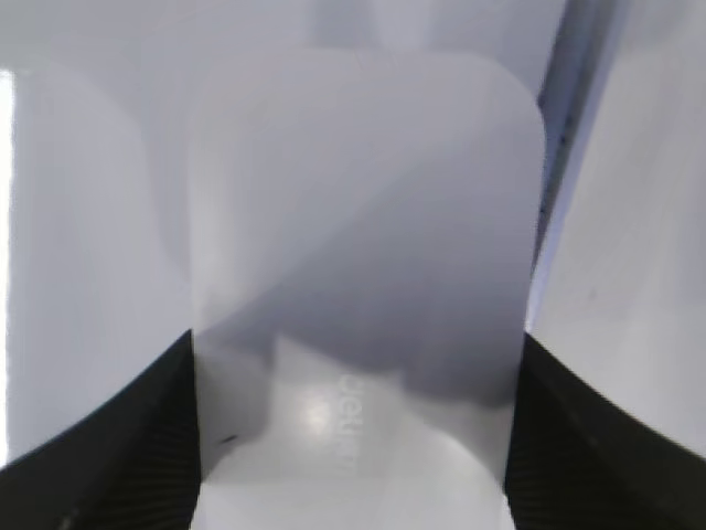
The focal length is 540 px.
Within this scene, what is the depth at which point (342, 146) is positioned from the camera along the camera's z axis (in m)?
0.092

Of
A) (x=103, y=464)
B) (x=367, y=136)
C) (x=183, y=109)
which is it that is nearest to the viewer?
(x=103, y=464)

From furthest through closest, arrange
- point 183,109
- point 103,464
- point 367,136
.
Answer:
point 183,109, point 367,136, point 103,464

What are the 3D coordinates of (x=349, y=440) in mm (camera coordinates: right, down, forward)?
(-1, 37, 104)

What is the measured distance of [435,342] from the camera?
3.90 inches

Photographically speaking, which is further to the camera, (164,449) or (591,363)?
(591,363)

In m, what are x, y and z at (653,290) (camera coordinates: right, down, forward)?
(0.117, 0.018, 0.214)

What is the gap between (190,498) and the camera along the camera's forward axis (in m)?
0.100

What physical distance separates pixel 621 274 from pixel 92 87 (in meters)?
0.212

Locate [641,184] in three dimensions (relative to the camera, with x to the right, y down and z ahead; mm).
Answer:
(108, -23, 206)

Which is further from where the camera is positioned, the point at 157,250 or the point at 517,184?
the point at 157,250

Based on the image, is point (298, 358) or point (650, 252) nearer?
point (298, 358)

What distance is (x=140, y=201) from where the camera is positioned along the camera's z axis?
0.207 meters

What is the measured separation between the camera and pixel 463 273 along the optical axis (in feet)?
0.316

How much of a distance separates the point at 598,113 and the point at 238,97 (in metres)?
0.155

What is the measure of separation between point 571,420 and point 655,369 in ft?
0.550

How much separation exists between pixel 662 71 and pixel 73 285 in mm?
235

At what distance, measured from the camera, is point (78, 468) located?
2.74 inches

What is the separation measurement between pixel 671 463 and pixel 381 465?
52 millimetres

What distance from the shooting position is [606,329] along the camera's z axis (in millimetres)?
218

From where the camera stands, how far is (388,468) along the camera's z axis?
0.105 meters

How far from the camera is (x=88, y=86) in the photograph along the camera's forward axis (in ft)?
0.651

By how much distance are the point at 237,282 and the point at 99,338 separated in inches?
5.83
